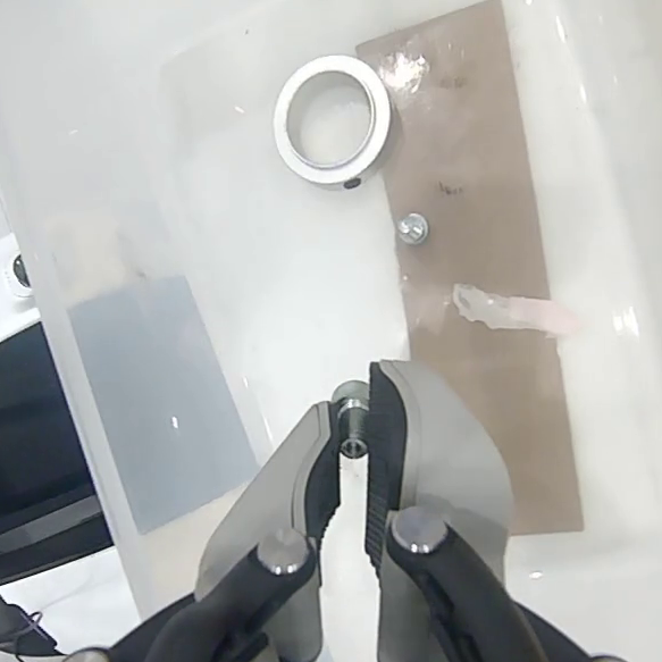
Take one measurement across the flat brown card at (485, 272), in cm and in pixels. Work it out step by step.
Physical size ≈ 5.9 cm
Edge pixels: (399, 287), (545, 263)
Size in pixels = sqrt((545 - 399)^2 + (287 - 263)^2) = 148 px
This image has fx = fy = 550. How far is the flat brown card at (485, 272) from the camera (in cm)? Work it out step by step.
Distance = focal length * physical size / size in pixels = 550 * 5.9 / 148 = 21.9 cm
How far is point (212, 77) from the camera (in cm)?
24.1
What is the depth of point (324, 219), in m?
0.239
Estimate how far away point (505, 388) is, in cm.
23.1
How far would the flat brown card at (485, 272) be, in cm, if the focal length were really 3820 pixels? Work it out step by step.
Distance = focal length * physical size / size in pixels = 3820 * 5.9 / 148 = 152.3 cm
